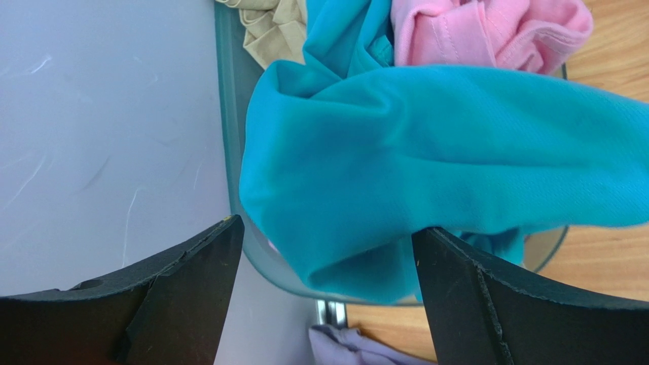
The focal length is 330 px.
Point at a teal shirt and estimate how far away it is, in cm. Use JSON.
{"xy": [427, 159], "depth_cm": 14.7}
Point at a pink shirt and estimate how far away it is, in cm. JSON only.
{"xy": [488, 30], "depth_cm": 15.3}
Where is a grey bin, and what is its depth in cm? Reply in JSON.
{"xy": [228, 114], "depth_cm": 29.6}
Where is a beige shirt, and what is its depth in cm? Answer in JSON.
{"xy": [271, 27], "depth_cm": 30.8}
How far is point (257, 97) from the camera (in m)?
0.170
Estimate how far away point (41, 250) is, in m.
0.168
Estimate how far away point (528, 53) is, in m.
0.162
